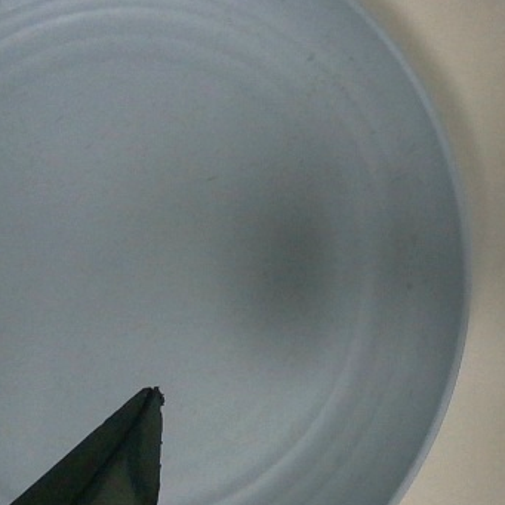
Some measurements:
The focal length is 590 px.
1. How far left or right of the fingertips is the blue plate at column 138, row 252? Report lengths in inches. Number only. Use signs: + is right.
-2.8
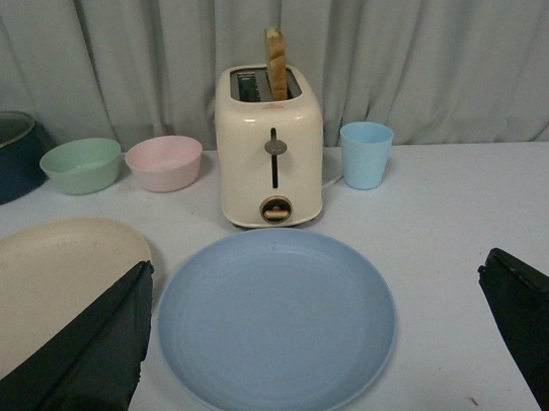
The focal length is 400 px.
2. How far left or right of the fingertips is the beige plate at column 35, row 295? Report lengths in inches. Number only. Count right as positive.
-10.2
